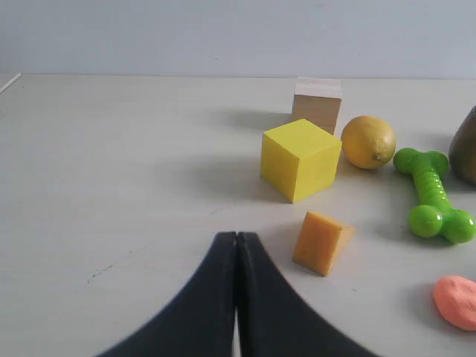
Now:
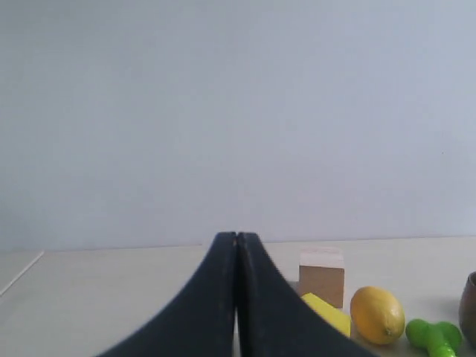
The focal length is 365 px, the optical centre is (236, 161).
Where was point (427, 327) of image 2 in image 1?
[416, 155]
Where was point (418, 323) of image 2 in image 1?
[408, 151]
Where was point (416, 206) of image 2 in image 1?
[427, 43]
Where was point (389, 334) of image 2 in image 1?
[378, 159]
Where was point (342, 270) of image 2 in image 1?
[339, 100]
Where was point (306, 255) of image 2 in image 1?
[302, 85]
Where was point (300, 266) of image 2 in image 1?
[295, 95]
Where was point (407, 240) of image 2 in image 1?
[407, 80]
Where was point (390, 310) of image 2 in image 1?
[383, 138]
